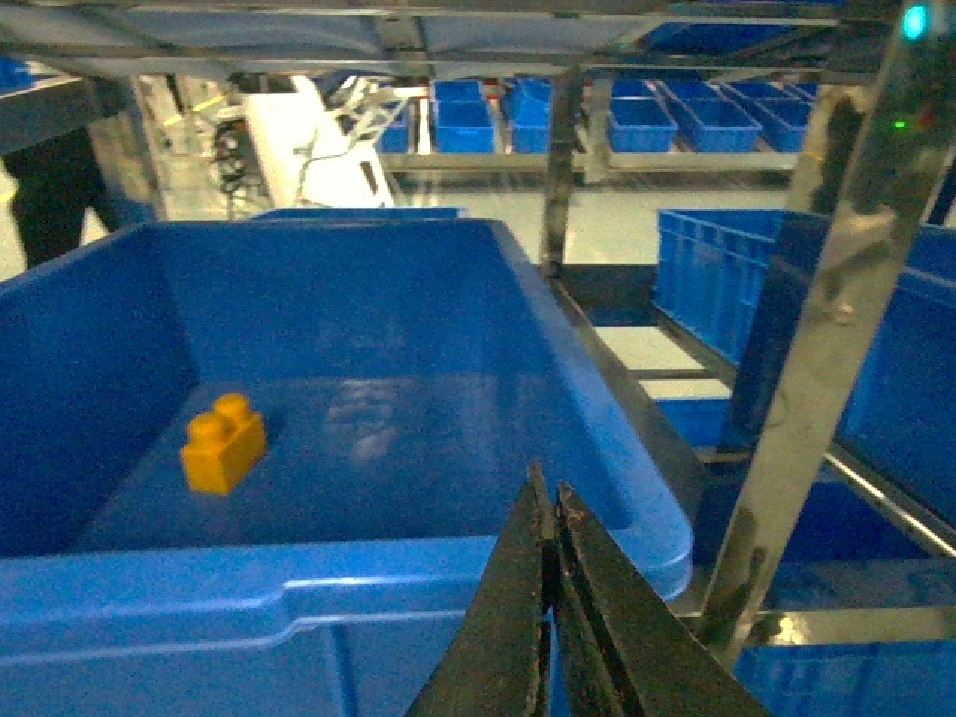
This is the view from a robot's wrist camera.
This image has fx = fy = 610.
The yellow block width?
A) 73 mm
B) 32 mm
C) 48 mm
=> A) 73 mm
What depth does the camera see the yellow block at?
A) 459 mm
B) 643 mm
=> A) 459 mm
